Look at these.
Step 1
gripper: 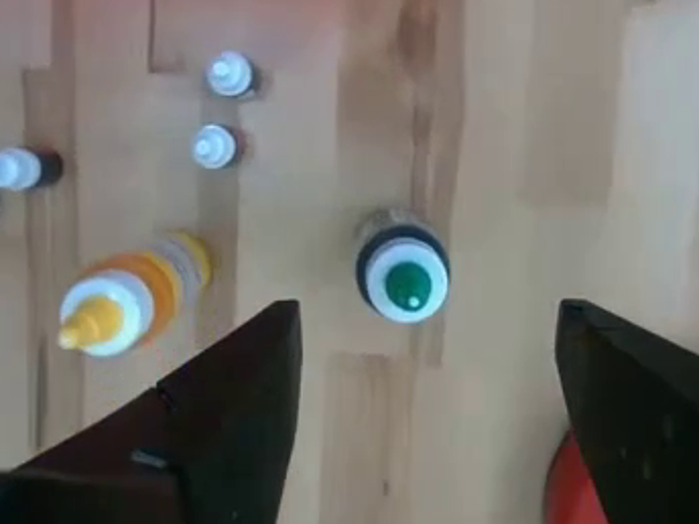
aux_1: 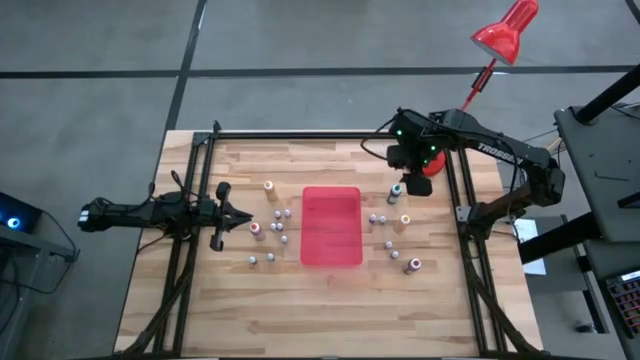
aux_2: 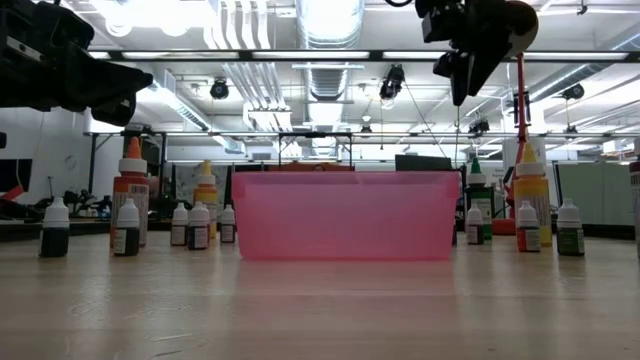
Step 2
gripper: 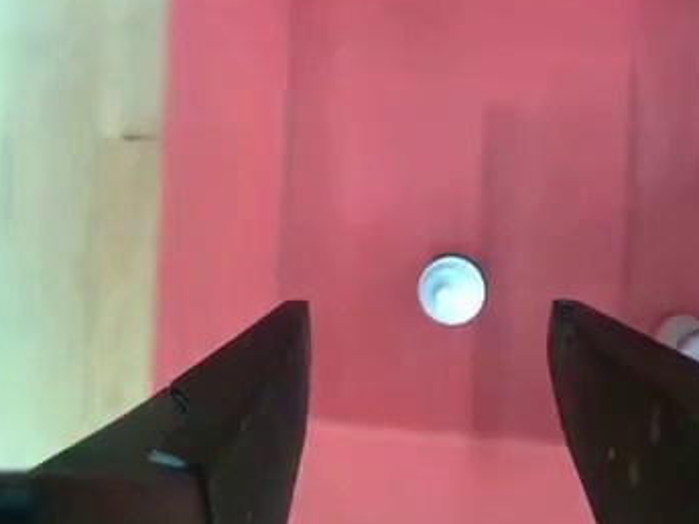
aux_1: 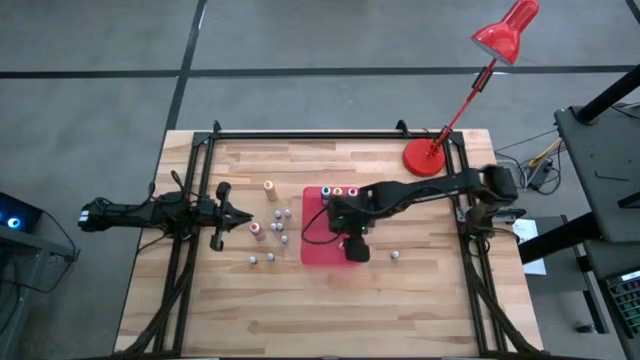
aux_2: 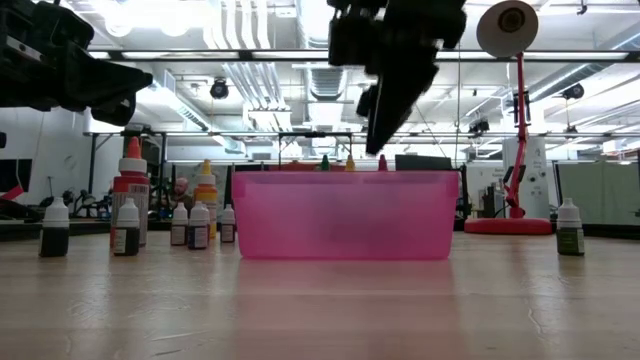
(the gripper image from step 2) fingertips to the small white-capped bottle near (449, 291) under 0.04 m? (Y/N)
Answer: N.
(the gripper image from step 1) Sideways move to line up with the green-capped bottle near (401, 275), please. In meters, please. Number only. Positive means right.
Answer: -0.004
